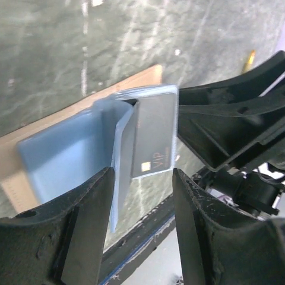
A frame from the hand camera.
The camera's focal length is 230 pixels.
What's the range from the camera to the lifted pale-blue pocket leaf located at (x=118, y=149)? Answer: about 15.1 cm
Range to the dark credit card located at (x=153, y=133)? Answer: about 20.0 cm
Tell me the distance from the camera to the point at (x=110, y=252). Answer: about 29.4 cm
Range to the point at (x=200, y=228)? Answer: about 6.8 cm
Work out how much farther the point at (x=166, y=79) lies from the camera than the point at (x=142, y=45) does. Answer: about 4.8 cm
How far off is the point at (x=72, y=244) from whoever took this picture? Answer: about 7.6 cm
how far the lifted pale-blue pocket leaf located at (x=118, y=149) from the dark credit card located at (x=153, y=133) Answer: about 5.6 cm
What distance is there between the point at (x=200, y=228) and the point at (x=166, y=79)? Answer: about 19.7 cm
